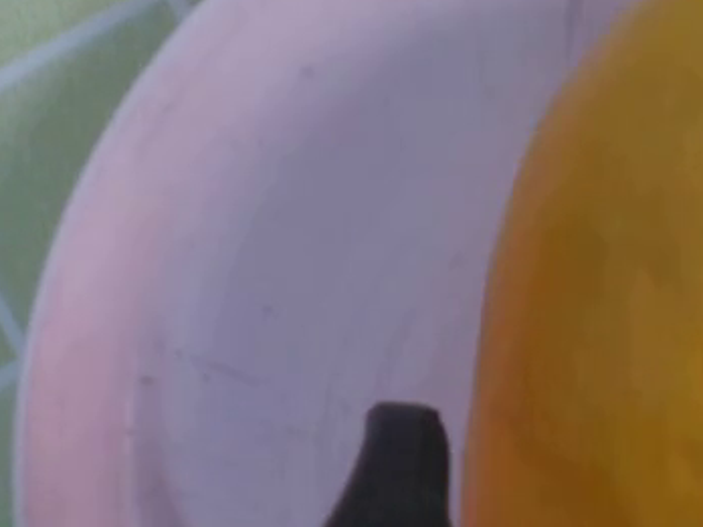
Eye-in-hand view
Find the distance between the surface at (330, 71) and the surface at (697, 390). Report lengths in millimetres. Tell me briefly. Looks like 94 mm.
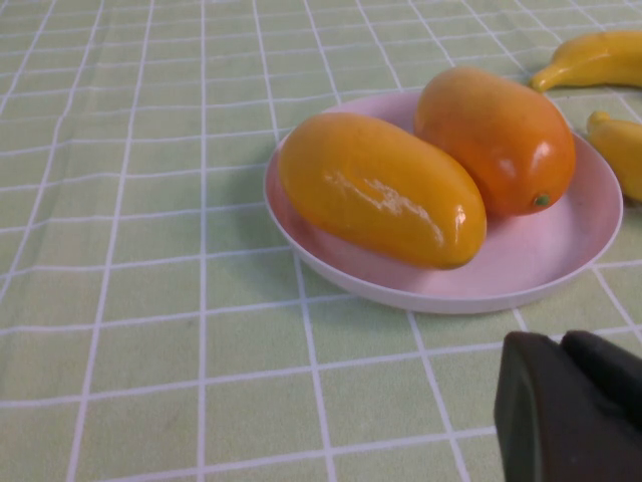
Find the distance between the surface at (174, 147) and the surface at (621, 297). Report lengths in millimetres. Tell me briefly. Looks like 270 mm.
